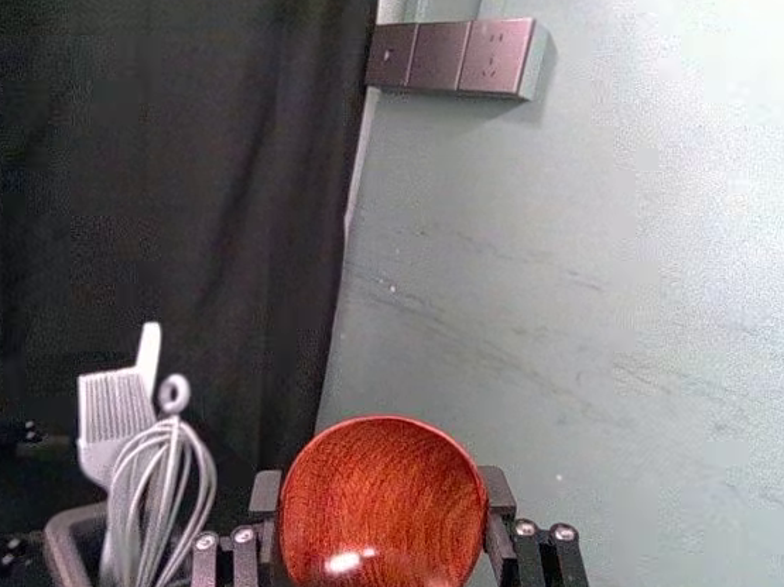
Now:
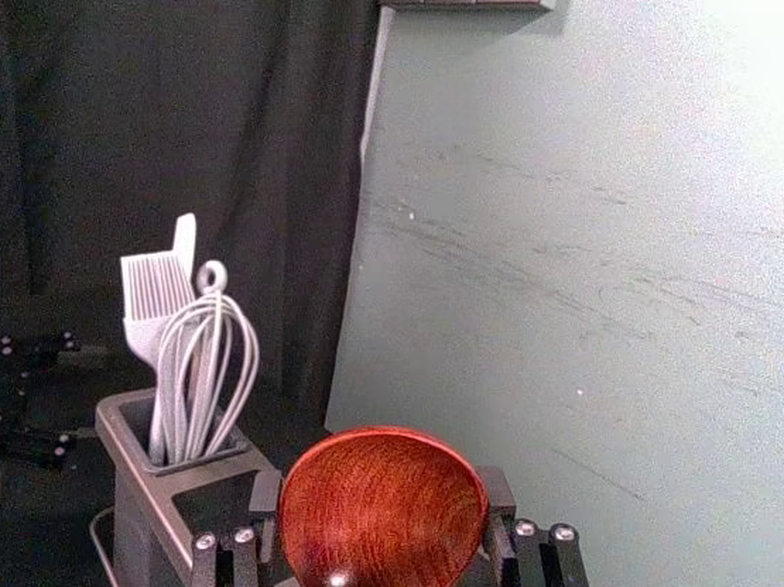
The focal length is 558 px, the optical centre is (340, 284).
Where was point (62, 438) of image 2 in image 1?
[12, 543]
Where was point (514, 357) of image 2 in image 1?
[494, 438]
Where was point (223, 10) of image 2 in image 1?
[213, 87]
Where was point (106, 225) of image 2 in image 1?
[85, 291]
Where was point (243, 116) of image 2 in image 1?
[228, 187]
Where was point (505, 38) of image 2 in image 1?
[484, 124]
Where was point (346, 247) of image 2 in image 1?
[328, 317]
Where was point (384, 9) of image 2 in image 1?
[370, 89]
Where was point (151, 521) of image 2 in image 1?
out of view
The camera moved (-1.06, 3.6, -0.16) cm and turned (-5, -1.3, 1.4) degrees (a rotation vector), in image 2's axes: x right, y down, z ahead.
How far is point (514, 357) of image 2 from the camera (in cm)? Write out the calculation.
Match in image 1: (494, 438)
Lens distortion: small
Corrected for the turn = (494, 438) rotated by (5, 1.3, -1.4) degrees = (508, 384)
Shift in y = 384 − 357 = 27 px
Pixels from centre = 384 − 284 = 100 px
Depth = (focal length × move down − pixels from centre × move ahead) ÷ shift = (558 × 3.6 − 100 × (-0.16)) ÷ 27 = (2008.8 − (-16)) ÷ 27 = 2024.8 ÷ 27 = 75.0 cm
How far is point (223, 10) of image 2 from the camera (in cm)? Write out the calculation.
Match in image 1: (213, 87)
Lens distortion: small
Corrected for the turn = (213, 87) rotated by (5, 1.3, -1.4) degrees = (216, 35)
Shift in y = 35 − 10 = 25 px
Pixels from centre = 35 − 284 = -249 px
Depth = (focal length × move down − pixels from centre × move ahead) ÷ shift = (558 × 3.6 − (-249) × (-0.16)) ÷ 25 = (2008.8 − 39.84) ÷ 25 = 1968.96 ÷ 25 = 78.8 cm
